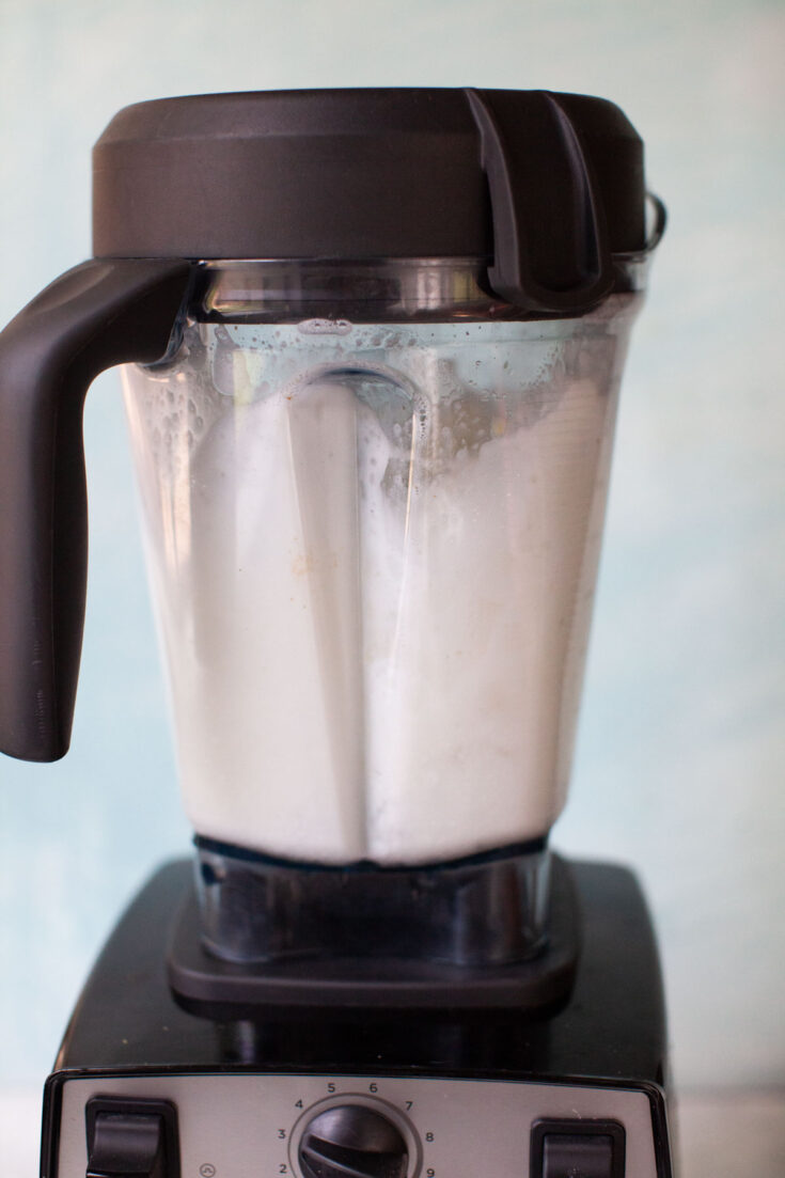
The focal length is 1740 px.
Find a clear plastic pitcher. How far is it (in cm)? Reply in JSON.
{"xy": [374, 552], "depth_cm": 57.9}
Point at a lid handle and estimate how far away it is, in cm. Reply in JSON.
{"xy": [542, 205], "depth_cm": 53.0}
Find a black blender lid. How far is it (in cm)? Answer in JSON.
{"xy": [381, 184], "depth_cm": 52.3}
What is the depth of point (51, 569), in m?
0.526
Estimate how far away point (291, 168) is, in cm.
52.3
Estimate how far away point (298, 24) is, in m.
0.777
